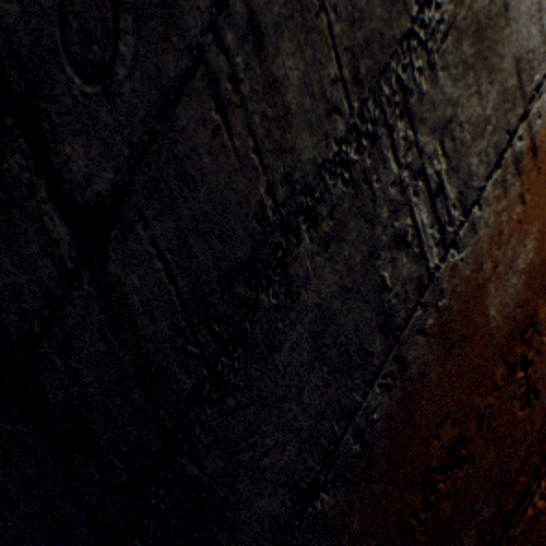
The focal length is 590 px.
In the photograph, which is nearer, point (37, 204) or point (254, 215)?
point (37, 204)

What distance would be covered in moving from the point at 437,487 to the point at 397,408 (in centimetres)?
22

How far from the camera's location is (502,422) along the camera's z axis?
1195 millimetres

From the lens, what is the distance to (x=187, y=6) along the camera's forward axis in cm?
78

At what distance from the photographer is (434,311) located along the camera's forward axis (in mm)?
1070

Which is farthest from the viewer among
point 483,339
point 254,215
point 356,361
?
point 483,339

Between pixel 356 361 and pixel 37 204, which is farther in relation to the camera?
pixel 356 361

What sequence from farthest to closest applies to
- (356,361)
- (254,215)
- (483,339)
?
(483,339)
(356,361)
(254,215)

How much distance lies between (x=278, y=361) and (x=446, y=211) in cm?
40

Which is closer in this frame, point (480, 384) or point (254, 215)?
point (254, 215)

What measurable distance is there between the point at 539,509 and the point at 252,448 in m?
0.74

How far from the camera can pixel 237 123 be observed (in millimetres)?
851

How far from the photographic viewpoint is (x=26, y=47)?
68 cm

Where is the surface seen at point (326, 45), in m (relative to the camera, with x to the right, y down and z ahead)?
(0.08, -0.34, 0.89)

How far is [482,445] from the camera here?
1.18 metres

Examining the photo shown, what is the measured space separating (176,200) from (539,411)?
2.93 ft

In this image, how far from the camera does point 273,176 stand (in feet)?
2.93

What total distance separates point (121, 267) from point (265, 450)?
397 millimetres

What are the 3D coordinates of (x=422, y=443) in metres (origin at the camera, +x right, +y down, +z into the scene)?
(0.29, 0.33, 1.12)

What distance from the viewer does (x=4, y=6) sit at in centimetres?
65

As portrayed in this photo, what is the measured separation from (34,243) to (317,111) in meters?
0.45

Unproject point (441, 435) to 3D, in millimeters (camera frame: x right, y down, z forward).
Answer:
(325, 317, 1134)

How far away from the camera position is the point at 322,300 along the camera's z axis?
0.97 metres
